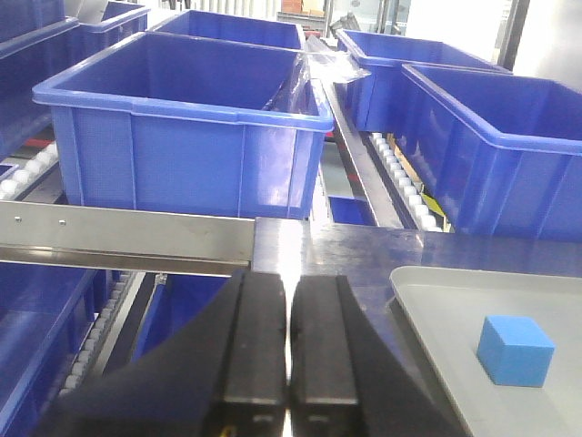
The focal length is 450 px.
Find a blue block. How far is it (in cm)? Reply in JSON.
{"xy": [515, 350], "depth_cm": 31.0}
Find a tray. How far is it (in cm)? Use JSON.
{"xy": [427, 300], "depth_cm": 41.6}
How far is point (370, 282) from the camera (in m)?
0.450
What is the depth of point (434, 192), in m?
0.742
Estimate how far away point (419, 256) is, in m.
0.514
